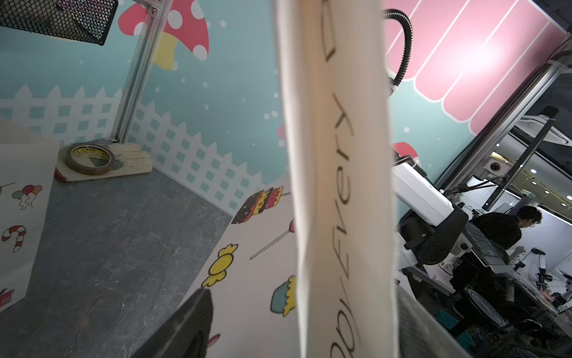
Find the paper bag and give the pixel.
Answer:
(340, 187)

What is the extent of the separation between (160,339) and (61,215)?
60.2cm

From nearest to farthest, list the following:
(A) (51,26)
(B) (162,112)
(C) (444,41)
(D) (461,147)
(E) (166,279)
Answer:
1. (A) (51,26)
2. (E) (166,279)
3. (C) (444,41)
4. (D) (461,147)
5. (B) (162,112)

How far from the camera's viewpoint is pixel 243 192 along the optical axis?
83.7 cm

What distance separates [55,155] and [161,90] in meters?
0.553

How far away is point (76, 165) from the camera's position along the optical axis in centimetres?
58.3

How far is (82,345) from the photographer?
36.1 centimetres

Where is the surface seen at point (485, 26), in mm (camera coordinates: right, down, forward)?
(517, -370, 560)

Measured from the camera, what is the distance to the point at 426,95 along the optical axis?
2.068ft

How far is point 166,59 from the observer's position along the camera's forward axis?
0.726 m

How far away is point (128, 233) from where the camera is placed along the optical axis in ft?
1.773

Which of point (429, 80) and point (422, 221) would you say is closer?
point (422, 221)

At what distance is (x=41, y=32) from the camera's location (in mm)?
329

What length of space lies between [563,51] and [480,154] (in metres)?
0.283

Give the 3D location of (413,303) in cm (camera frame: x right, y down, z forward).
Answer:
(3.9, 3.5, 6.9)

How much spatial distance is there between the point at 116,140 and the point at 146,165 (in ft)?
0.560

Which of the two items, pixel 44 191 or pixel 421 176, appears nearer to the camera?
pixel 44 191

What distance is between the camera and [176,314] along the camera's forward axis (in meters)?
0.080
